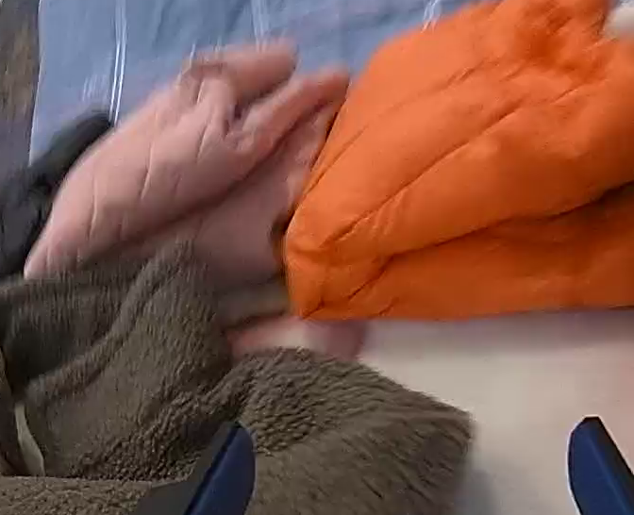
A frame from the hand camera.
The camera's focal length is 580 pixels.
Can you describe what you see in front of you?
Several soft items, including a quilted orange one, a quilted pink one and a fuzzy brown one, lie on a pale surface with a blue striped cloth behind them, and the two tips of my gripper show at the bottom.
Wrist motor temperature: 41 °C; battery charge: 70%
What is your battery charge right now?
My battery charge is 70%.
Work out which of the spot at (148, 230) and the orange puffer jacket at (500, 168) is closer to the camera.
The orange puffer jacket at (500, 168) is closest.
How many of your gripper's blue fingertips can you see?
Two
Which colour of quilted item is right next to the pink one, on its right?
The orange one
